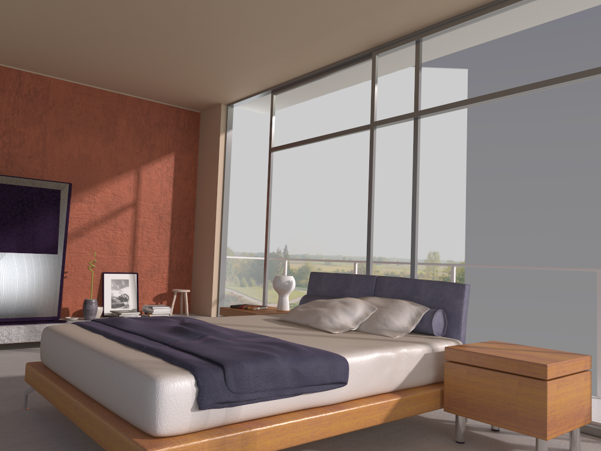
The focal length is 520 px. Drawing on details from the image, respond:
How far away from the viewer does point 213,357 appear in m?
2.41

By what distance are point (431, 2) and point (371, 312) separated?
8.22ft

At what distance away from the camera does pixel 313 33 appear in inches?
189

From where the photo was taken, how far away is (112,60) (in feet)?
18.6

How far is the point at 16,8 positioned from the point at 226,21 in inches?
72.0

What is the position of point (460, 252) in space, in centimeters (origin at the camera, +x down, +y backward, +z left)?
(125, -2391, -735)

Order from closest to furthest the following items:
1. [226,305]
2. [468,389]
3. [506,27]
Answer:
1. [468,389]
2. [506,27]
3. [226,305]

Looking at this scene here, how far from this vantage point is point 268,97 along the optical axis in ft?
22.2

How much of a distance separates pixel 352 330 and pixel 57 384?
1.92 meters

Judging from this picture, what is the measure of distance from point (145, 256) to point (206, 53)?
2.91 metres

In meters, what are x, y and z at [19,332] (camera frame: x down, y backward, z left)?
(1.12, -5.44, 2.93)

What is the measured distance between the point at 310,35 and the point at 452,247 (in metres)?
20.5

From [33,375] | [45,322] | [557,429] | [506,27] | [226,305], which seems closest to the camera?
[557,429]

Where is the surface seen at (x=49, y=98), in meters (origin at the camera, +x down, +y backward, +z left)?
(-1.52, -6.24, 3.01)

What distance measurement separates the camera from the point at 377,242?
23932 mm

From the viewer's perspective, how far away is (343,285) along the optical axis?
4580mm

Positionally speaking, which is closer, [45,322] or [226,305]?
[45,322]

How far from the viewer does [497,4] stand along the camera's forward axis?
13.4 ft

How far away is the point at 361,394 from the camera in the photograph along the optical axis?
2851 millimetres

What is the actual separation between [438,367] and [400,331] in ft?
1.21

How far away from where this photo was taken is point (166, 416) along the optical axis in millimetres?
2121

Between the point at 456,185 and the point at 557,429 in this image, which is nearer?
the point at 557,429

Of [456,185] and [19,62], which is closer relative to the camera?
[19,62]
